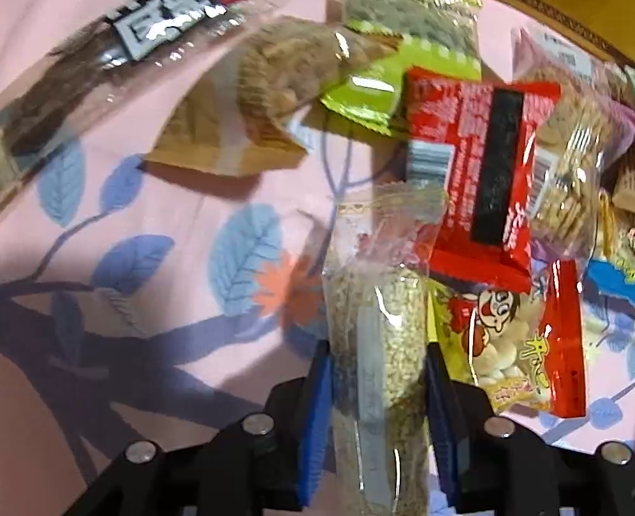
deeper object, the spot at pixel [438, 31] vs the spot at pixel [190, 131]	The spot at pixel [438, 31].
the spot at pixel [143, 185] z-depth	14.2 cm.
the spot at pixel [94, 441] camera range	12.1 cm.
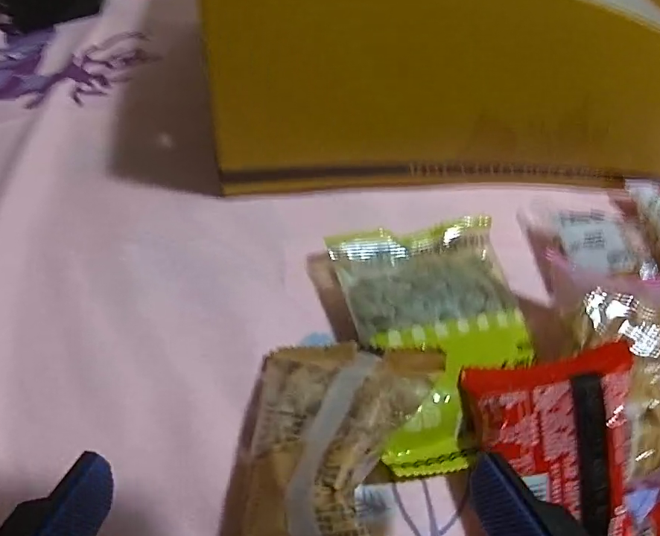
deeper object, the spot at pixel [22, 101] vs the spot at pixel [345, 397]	The spot at pixel [22, 101].
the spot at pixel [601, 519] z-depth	11.4 cm.
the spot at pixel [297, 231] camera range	20.9 cm.
